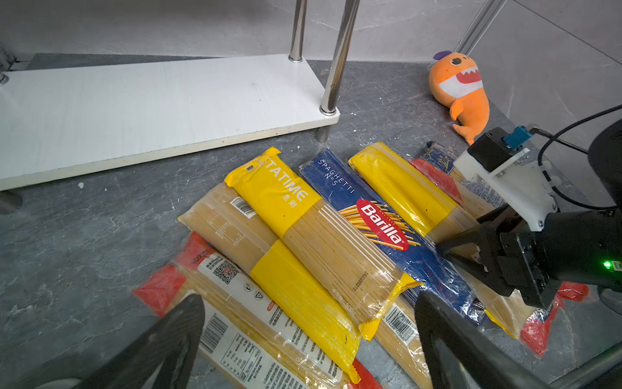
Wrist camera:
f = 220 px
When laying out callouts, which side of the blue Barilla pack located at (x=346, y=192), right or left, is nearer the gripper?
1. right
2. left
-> 2. left
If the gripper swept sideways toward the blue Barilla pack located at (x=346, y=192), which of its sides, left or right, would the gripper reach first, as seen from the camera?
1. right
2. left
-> 2. left
